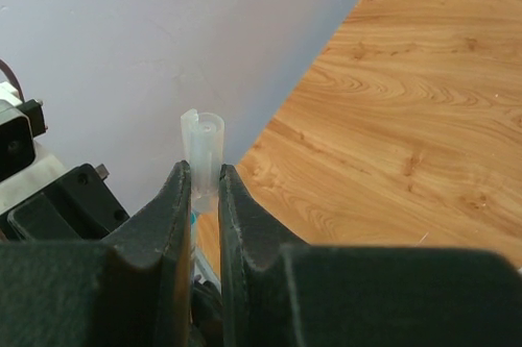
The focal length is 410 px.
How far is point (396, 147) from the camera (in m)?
0.512
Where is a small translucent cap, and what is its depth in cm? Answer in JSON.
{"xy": [203, 128], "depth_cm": 13.0}
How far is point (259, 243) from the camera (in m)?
0.079
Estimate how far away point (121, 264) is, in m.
0.033
